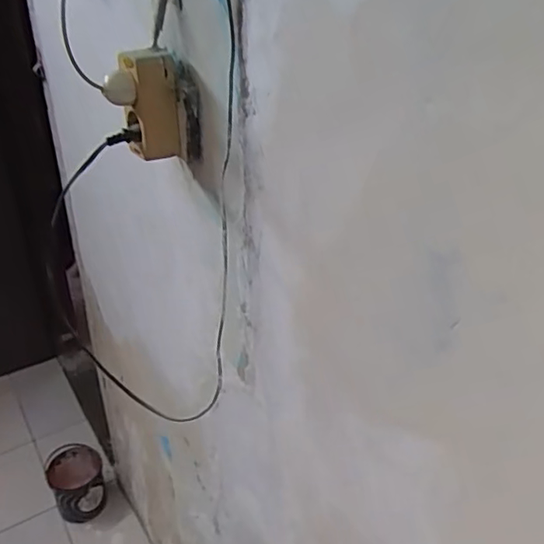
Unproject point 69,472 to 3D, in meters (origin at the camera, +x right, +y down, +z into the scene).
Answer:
(-0.604, 0.597, 1.710)

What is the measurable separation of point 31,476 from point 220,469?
1.211 meters

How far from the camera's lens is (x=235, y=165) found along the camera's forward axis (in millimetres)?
563

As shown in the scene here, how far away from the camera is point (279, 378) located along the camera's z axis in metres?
0.626

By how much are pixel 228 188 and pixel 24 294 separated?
171.1 cm

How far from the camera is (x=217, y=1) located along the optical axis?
517mm

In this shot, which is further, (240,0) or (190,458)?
(190,458)

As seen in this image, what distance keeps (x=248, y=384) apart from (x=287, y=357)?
13.1cm

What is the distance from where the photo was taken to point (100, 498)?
67.44 inches

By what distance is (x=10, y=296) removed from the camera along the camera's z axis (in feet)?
6.734

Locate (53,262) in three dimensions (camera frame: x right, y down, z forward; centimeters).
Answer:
(-77.4, -3.4, 202.9)

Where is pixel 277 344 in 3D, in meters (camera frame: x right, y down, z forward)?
(0.006, 0.077, 0.608)

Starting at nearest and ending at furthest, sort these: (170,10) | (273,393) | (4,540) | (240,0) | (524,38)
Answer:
(524,38)
(240,0)
(170,10)
(273,393)
(4,540)

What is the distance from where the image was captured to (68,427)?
200.1cm

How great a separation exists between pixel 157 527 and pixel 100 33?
120.8 centimetres

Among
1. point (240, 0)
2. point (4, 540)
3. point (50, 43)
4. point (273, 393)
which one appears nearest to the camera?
point (240, 0)

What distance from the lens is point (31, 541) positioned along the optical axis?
65.05 inches

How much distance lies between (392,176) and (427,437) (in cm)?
20.4

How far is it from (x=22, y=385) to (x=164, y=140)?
1780mm

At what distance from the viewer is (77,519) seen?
1.707 m

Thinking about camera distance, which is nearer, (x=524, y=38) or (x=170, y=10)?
(x=524, y=38)

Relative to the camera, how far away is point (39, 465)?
1893 mm

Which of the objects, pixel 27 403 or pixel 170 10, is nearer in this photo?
pixel 170 10
